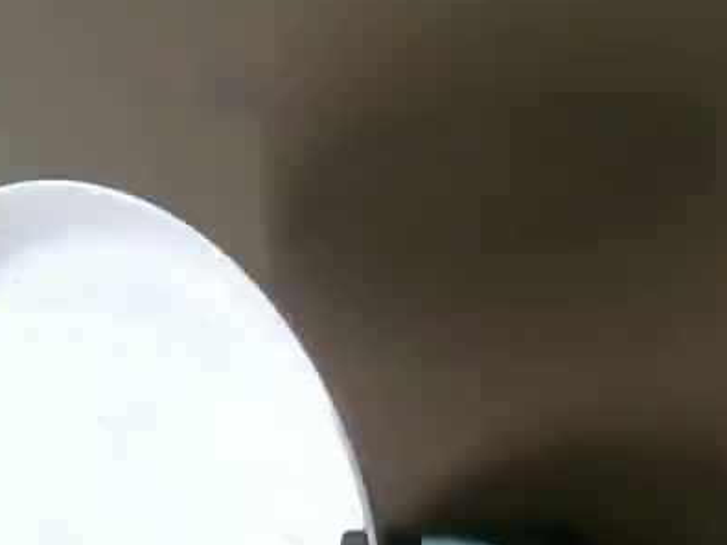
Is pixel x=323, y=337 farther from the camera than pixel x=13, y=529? Yes
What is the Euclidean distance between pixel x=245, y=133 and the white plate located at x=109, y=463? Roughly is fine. Approx. 21 centimeters
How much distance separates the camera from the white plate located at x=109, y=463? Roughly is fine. Approx. 18 centimeters
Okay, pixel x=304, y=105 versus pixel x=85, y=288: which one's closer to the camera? Pixel x=85, y=288
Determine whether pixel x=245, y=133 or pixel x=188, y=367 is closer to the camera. Pixel x=188, y=367
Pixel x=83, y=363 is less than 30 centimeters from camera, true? Yes
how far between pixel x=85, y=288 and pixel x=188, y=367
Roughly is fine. Approx. 3 centimeters
